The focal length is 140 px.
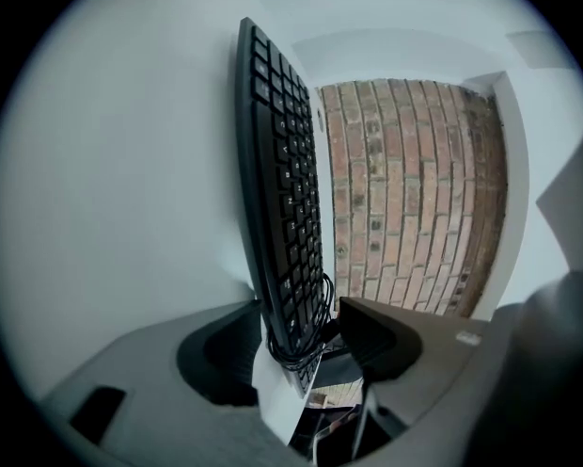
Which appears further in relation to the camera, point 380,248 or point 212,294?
point 380,248

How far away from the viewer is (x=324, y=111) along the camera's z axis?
0.41 m

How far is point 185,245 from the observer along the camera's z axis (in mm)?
65

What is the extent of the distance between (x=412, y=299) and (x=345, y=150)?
681 mm

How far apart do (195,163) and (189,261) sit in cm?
5.4

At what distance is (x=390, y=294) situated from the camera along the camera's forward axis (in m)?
0.51

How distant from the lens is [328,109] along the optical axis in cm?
40.5

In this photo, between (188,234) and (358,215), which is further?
(358,215)

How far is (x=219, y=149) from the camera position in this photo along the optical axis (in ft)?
0.26

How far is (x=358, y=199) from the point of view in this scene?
0.46 meters

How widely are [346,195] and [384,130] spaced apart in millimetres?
266

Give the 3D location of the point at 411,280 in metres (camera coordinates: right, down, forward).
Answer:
(0.489, 0.192, 0.457)

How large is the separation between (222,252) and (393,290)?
2.202ft

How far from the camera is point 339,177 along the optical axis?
0.47 meters

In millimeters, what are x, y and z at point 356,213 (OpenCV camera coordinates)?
(235, -73, 479)

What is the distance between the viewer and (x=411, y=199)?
0.39m
